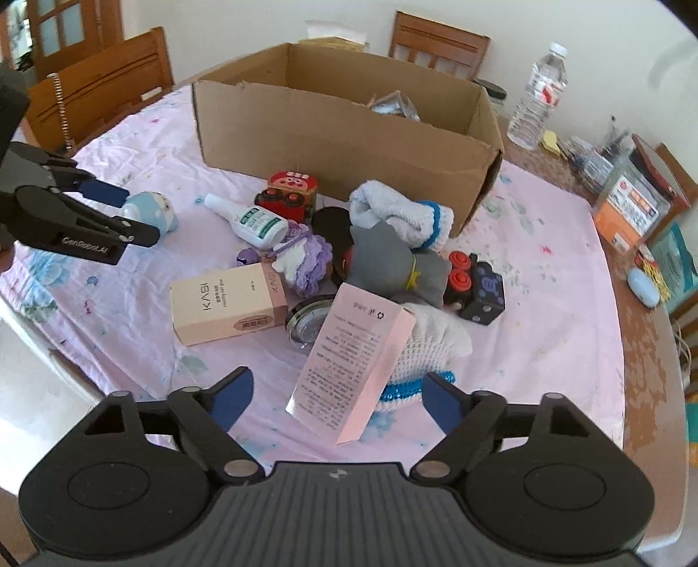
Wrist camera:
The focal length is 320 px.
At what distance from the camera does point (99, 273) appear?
Around 23.0 cm.
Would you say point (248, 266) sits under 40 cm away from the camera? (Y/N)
Y.
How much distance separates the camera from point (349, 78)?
Around 38.1 cm.
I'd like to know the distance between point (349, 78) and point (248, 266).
Around 33.8 cm.
